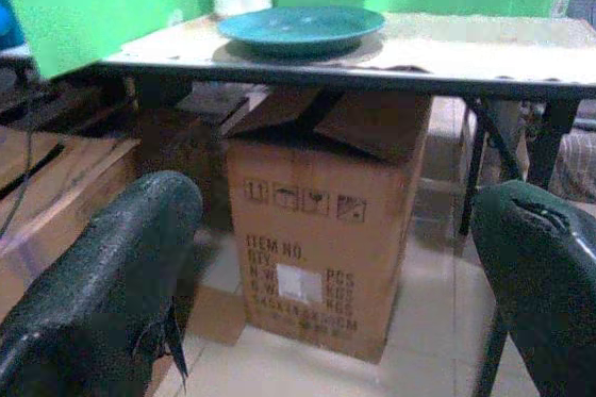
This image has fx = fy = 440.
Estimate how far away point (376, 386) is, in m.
0.866
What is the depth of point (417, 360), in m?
0.910
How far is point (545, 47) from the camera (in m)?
0.580
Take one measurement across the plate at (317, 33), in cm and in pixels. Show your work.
True span ≈ 19.6 cm
Edge pixels: (220, 33), (373, 33)
Span in pixels = 373 - 220 = 153 px
